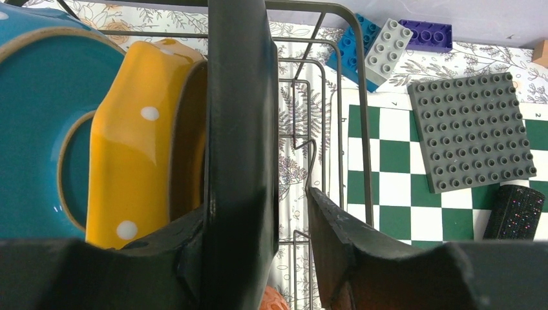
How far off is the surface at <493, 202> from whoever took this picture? 31 centimetres, roughly.
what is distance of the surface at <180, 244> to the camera I'd estimate 7 centimetres.
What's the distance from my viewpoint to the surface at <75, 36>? I'd say 15 centimetres.
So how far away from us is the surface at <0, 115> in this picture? It's roughly 12 centimetres from the lens.
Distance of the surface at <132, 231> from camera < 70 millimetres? No.
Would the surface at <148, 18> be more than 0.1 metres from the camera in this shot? Yes.
